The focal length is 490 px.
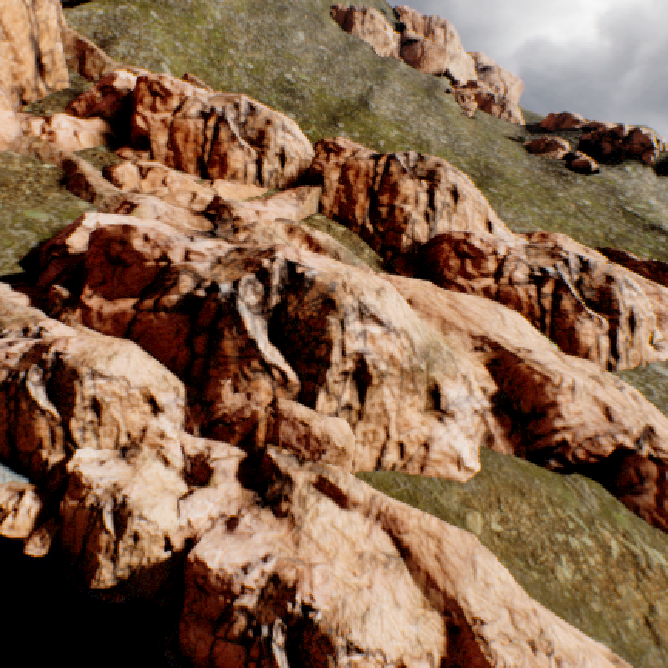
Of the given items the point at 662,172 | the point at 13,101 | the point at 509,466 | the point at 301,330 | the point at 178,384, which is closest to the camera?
the point at 178,384

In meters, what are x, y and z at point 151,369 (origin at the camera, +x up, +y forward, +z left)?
(-1.35, 19.86, 7.47)

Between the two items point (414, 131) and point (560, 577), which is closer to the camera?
point (560, 577)

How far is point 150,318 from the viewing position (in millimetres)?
21087

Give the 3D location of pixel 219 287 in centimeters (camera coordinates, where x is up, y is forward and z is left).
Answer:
(213, 2138, 511)

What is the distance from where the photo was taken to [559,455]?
87.2 ft

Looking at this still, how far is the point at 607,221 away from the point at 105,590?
66.1 meters

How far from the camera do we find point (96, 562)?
1619 centimetres

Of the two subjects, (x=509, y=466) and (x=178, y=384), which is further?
(x=509, y=466)

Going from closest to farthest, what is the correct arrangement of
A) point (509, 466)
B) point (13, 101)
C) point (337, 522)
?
point (337, 522) < point (509, 466) < point (13, 101)

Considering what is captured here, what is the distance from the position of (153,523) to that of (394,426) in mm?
11151

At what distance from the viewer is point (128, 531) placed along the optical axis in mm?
16344

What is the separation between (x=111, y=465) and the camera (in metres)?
18.1

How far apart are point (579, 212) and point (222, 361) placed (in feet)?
191

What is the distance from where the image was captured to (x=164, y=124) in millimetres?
40135

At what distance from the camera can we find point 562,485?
26076 millimetres

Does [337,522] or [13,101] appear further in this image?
[13,101]

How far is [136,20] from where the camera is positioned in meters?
56.8

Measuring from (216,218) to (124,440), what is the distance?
1898 centimetres

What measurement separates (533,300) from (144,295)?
26.9 meters

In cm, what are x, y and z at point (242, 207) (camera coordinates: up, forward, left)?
(920, 3417, 662)

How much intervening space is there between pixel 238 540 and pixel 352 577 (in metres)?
3.86

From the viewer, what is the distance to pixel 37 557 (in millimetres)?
16106
